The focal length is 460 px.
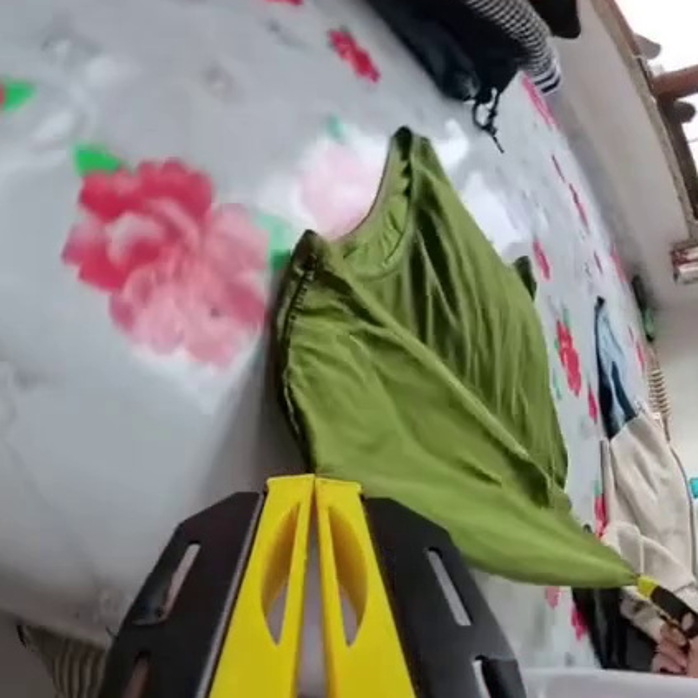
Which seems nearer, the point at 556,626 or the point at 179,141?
the point at 179,141

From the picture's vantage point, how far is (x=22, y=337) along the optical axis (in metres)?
0.21

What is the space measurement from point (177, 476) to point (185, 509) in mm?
20

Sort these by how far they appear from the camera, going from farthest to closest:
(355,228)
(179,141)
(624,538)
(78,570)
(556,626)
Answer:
1. (624,538)
2. (556,626)
3. (355,228)
4. (179,141)
5. (78,570)

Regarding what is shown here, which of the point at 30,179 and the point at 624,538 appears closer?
the point at 30,179

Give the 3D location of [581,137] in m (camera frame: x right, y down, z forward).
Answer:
(1.105, -1.078, 2.051)

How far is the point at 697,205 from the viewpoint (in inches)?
86.81

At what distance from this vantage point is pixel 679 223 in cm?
214.5

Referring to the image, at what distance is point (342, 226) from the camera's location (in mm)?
450

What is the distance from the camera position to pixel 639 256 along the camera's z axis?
2.37 meters

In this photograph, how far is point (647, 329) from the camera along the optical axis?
2436 millimetres

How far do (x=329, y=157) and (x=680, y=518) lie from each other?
4.184ft

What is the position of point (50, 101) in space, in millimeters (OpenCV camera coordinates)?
(-195, -184, 265)

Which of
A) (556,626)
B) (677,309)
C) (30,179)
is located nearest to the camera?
(30,179)

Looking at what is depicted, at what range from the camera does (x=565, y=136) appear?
206.1 centimetres

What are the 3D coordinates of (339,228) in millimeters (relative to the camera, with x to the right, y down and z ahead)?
(-9, -115, 445)

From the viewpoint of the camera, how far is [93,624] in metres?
0.20

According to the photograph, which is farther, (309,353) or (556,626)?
(556,626)

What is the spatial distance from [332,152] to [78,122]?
263 mm

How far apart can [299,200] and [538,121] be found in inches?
58.30

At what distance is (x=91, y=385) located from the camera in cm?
23.0

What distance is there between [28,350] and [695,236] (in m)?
2.89

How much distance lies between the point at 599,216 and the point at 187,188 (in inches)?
86.04
